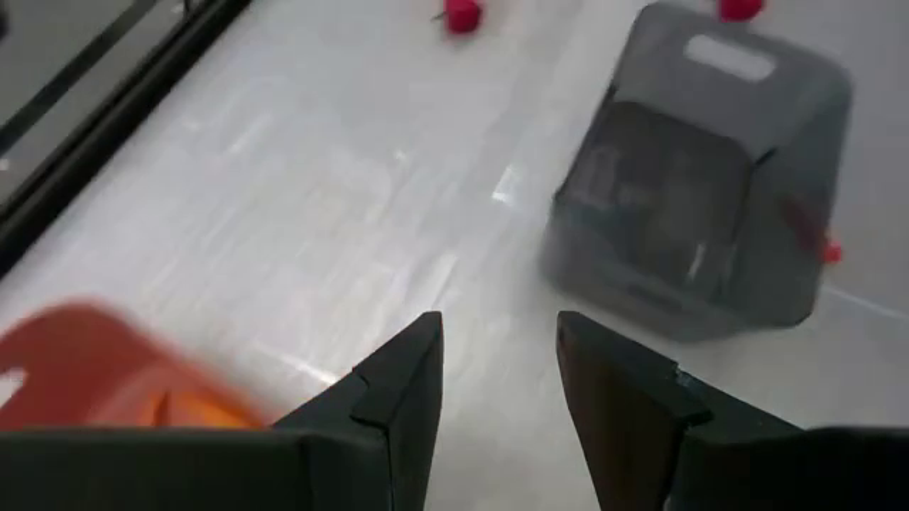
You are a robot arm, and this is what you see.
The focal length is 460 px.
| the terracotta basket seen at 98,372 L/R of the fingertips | left |
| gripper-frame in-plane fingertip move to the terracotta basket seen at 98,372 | 8.3 inches to the left, 3.5 inches down |
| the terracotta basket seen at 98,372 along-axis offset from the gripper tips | 4.7 inches |
